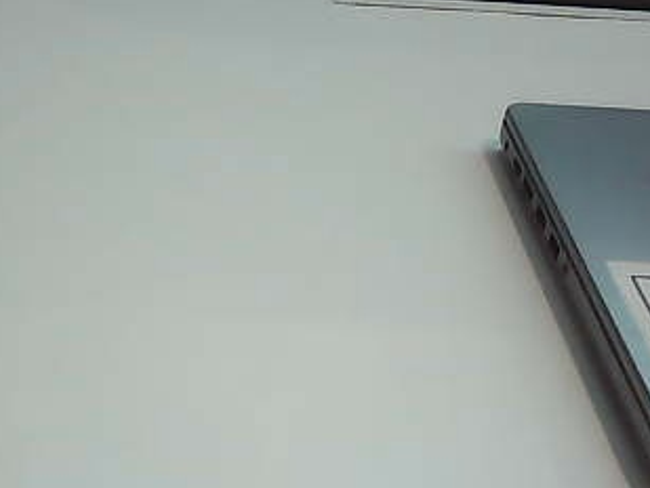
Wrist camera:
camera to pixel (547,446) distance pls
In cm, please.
About 30 centimeters.
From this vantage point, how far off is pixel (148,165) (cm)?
43 centimeters, roughly.
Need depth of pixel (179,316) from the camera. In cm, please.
The camera is 33 centimeters from pixel (179,316).
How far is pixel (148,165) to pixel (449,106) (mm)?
Roughly 173 millimeters in a straight line.
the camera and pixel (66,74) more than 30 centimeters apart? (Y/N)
Y
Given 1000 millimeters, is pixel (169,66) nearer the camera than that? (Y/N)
Y
